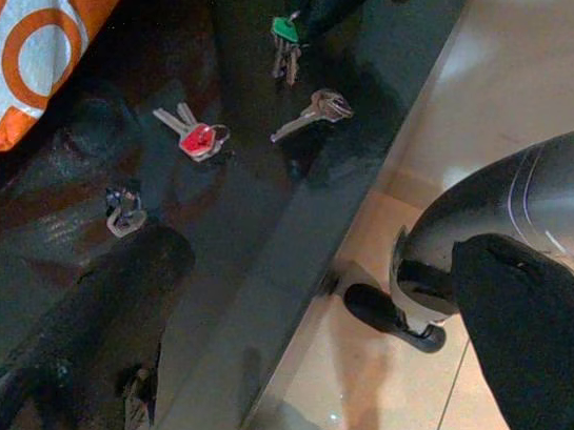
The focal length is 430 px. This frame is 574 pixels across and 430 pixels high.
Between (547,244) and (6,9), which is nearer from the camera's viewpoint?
(6,9)

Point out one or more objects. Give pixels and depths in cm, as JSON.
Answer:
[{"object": "dark bench", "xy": [243, 217], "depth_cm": 25.1}]

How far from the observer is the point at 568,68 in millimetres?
535

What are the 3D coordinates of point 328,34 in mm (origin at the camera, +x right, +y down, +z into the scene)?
(28, -125, 297)

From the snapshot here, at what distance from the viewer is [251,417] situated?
0.700 feet

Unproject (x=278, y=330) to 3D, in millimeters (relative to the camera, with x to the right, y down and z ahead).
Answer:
(-5, 62, 228)

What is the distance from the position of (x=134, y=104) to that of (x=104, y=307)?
24.6 centimetres

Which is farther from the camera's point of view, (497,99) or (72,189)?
(497,99)

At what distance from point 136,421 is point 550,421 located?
67mm

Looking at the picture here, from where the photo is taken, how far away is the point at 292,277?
9.40 inches

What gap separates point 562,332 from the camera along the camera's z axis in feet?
0.22

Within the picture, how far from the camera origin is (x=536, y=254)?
0.278ft

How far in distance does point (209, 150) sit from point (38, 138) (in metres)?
0.12

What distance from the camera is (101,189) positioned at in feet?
0.86

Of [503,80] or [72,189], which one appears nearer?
[72,189]

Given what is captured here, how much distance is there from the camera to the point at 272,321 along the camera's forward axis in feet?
0.76

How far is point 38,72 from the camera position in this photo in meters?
0.26

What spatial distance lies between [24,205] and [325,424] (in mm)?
643
